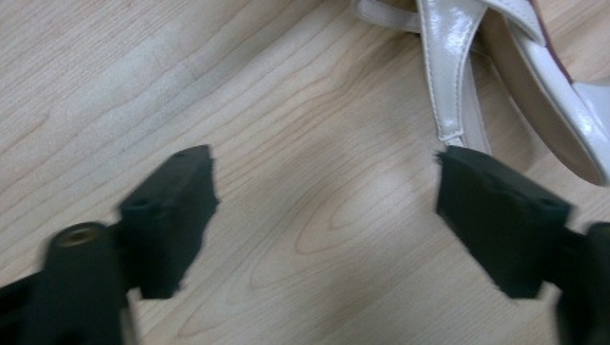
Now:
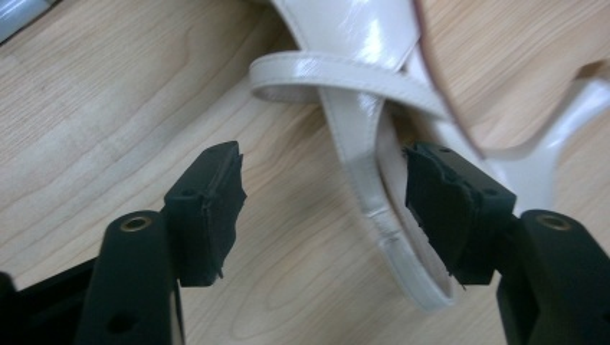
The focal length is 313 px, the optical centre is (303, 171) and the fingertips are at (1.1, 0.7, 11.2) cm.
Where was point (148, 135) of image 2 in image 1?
[227, 56]
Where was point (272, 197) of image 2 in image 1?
[341, 124]
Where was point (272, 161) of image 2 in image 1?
[343, 89]
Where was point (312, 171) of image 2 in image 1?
[381, 101]
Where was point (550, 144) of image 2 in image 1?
out of view
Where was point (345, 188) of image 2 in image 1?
[412, 119]
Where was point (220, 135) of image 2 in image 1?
[295, 61]
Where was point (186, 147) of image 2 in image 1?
[262, 70]
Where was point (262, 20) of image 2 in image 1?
out of view
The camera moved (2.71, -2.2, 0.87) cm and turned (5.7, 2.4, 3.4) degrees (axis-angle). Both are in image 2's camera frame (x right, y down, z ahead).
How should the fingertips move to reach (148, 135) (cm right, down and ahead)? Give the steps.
In image 1: (227, 56)
Lens distortion: small
Without the rotation = (227, 56) rotated by (-5.7, -2.4, -3.4) degrees = (210, 94)
Disparity in x = 210 - 148 = 62 px
Pixels from centre = 210 - 303 = -93 px
Depth = (focal length * move right - pixels from centre * move ahead) / disparity = (313 * 2.71 - (-93) * 0.87) / 62 = (848.23 - (-80.91)) / 62 = 929.14 / 62 = 15.0 cm
Right of the camera = (x - centre x) * depth / focal length = (148 - 303) * 15.0 / 313 = -7.4 cm
Down from the camera = (y - centre y) * depth / focal length = (135 - 171) * 15.0 / 313 = -1.7 cm
From the fingertips = (right, down, depth) - fingertips = (-7.4, -1.7, 15.0) - (1.1, 0.7, 11.2) = (-8.5, -2.4, 3.8) cm
Would closing now pinch that exact spot? no
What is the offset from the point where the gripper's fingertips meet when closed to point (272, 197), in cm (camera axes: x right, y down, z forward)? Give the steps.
In image 1: (341, 124)
Lens distortion: small
Without the rotation = (341, 124) rotated by (-5.7, -2.4, -3.4) degrees = (326, 154)
Disparity in x = 326 - 272 = 54 px
Pixels from centre = 326 - 303 = 23 px
Depth = (focal length * move right - pixels from centre * move ahead) / disparity = (313 * 2.71 - 23 * 0.87) / 54 = (848.23 - 20.01) / 54 = 828.22 / 54 = 15.3 cm
Right of the camera = (x - centre x) * depth / focal length = (272 - 303) * 15.3 / 313 = -1.5 cm
Down from the camera = (y - centre y) * depth / focal length = (197 - 171) * 15.3 / 313 = 1.3 cm
From the fingertips = (right, down, depth) - fingertips = (-1.5, 1.3, 15.3) - (1.1, 0.7, 11.2) = (-2.6, 0.6, 4.1) cm
Would closing now pinch that exact spot? no
